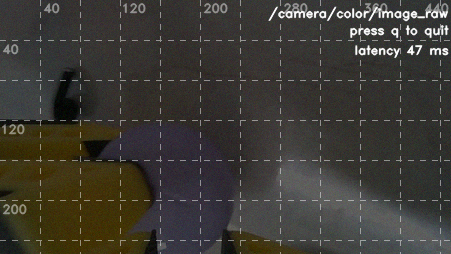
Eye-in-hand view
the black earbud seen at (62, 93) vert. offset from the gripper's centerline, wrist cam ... 0.3 inches up.
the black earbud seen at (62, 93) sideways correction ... 2.5 inches to the left.
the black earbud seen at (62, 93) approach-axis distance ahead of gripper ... 3.7 inches.
